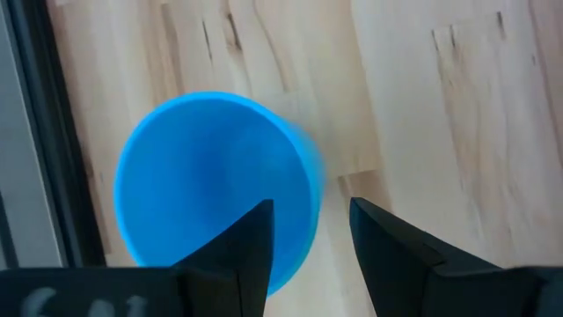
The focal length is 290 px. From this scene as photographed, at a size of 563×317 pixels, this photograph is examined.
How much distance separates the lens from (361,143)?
0.617ft

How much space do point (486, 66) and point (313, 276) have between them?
0.174 meters

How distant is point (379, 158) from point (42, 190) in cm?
26.1

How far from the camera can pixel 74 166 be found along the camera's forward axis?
0.740ft

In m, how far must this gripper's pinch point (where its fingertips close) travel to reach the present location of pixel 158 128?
0.074

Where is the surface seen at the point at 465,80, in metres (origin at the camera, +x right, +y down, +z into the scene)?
(0.112, -0.050, 0.174)

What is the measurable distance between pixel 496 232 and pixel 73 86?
325mm

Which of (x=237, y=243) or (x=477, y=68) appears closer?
(x=237, y=243)

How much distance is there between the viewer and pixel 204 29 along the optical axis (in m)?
0.204

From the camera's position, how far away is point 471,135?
175 millimetres

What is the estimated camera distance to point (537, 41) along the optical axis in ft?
0.542

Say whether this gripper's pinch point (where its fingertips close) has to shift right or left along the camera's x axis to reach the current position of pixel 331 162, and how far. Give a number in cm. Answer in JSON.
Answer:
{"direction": "right", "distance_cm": 2.1}

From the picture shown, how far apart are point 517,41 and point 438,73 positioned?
0.046m

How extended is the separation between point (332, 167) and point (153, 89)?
0.480 feet

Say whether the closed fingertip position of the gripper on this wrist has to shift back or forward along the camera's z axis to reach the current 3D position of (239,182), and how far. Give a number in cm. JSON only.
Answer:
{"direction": "forward", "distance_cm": 8.1}

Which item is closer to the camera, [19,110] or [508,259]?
[508,259]

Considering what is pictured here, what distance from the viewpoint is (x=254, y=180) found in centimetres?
19.1

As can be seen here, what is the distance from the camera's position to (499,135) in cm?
17.2

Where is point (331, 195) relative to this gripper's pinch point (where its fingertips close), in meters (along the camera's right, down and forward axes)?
(0.022, 0.004, 0.084)

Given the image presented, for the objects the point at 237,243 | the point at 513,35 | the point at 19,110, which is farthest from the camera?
the point at 19,110

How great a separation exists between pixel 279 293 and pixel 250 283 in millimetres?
153

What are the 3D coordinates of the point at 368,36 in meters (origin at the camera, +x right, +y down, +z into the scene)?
(0.054, -0.081, 0.183)

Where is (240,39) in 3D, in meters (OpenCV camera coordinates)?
(-0.031, -0.086, 0.200)

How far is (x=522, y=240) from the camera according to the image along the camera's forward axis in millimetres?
173

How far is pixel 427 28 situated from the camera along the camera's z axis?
17.6 centimetres

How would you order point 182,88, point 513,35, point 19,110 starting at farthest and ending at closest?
1. point 19,110
2. point 182,88
3. point 513,35

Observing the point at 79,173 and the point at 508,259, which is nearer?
the point at 508,259
